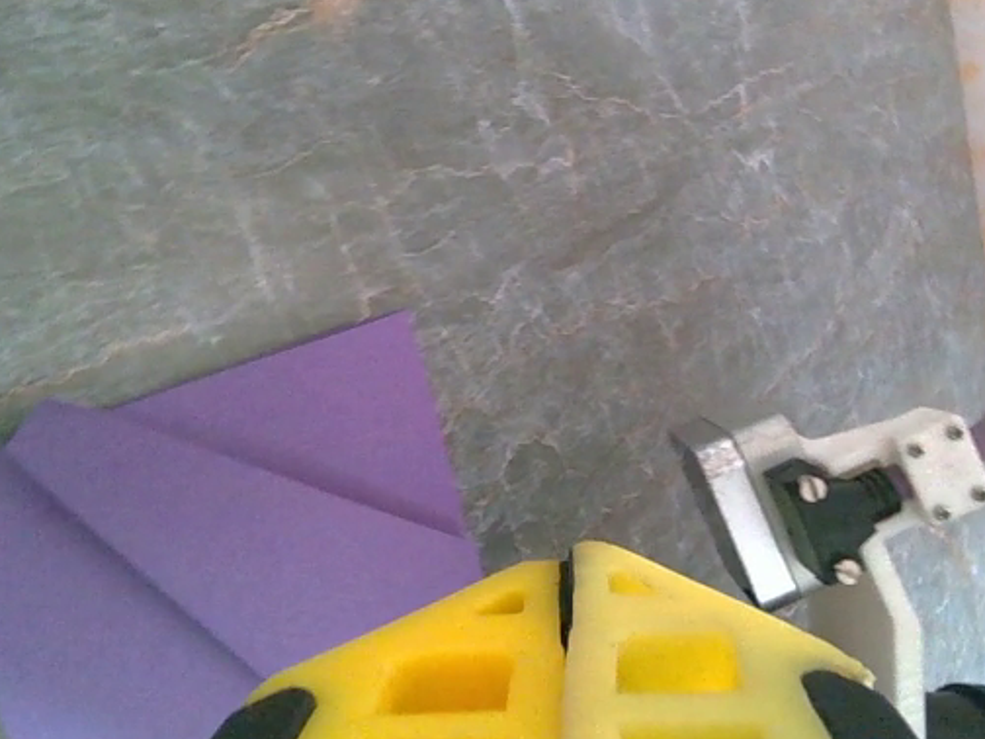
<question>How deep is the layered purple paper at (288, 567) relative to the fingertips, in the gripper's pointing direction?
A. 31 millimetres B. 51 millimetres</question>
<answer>B.</answer>
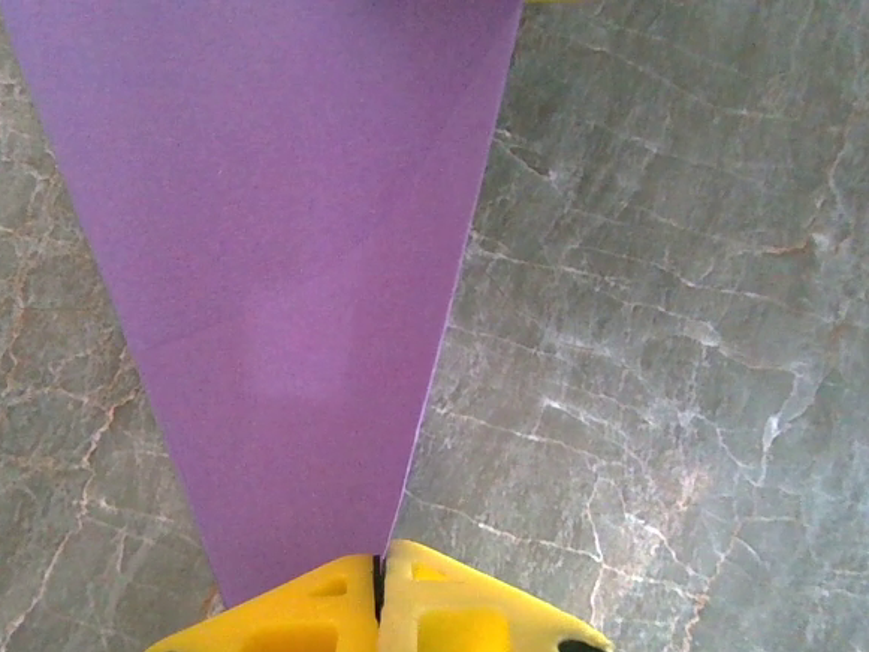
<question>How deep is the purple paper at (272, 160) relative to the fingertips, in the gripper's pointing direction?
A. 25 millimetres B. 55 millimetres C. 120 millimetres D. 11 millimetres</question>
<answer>B.</answer>
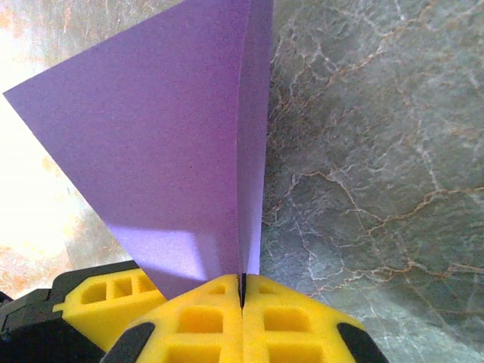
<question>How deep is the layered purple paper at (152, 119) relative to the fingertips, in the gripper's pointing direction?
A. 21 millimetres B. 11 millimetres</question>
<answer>A.</answer>
